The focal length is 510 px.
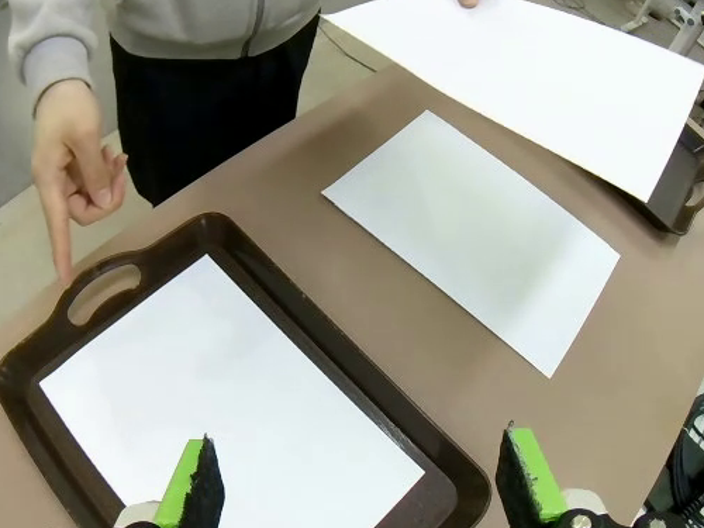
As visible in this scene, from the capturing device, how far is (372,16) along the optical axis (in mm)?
425

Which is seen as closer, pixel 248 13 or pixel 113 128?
pixel 248 13

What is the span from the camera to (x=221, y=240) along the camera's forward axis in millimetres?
499

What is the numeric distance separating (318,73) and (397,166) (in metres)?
1.541

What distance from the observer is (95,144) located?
351mm

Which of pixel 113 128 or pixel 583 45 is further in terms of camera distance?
pixel 113 128

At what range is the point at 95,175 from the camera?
0.361m

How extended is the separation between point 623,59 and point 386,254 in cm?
30.4

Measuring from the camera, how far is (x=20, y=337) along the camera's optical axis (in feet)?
1.387

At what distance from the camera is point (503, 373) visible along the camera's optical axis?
19.00 inches

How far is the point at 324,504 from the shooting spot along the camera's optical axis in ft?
1.292

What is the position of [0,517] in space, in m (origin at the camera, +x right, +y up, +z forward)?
(-0.318, -0.226, 0.339)

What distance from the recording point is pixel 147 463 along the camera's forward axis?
0.387 m

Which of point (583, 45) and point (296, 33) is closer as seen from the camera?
point (583, 45)

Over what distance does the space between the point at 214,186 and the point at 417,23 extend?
27.7cm

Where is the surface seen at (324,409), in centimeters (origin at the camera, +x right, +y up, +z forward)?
(-2.4, -12.8, 43.6)

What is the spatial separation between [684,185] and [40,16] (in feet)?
2.846

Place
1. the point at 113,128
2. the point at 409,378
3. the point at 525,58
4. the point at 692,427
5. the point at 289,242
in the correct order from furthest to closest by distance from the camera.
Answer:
the point at 113,128, the point at 692,427, the point at 289,242, the point at 409,378, the point at 525,58

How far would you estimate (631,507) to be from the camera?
0.426 m

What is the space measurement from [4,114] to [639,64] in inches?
86.60

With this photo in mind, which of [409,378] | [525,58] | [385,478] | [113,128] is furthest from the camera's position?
[113,128]

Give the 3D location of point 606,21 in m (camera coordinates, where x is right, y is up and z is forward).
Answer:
(1.708, 1.643, 2.852)

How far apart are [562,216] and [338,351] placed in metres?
0.343
